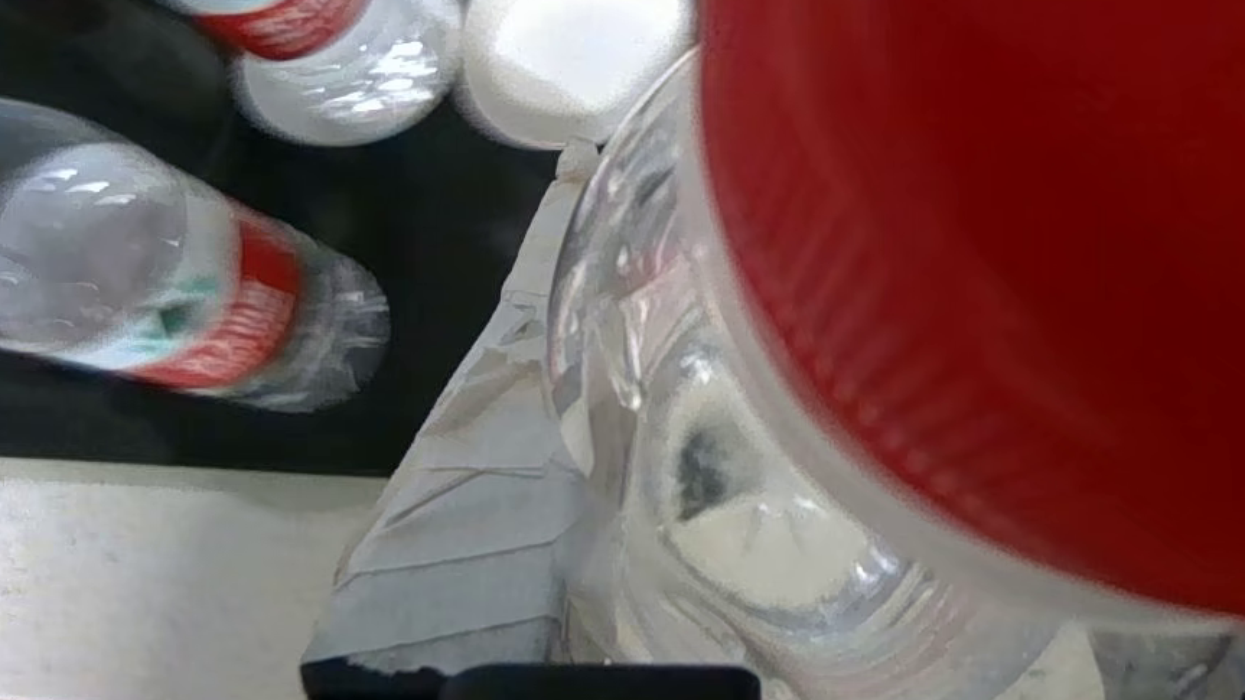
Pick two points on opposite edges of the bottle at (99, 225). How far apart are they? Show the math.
Actual size: about 6.9 cm
Opposite edges: (67, 363), (121, 138)
Size in pixels = sqrt((121 - 67)^2 + (363 - 138)^2) = 231 px
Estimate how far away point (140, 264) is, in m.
0.278
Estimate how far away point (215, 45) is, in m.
0.409
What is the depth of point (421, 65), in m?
0.408
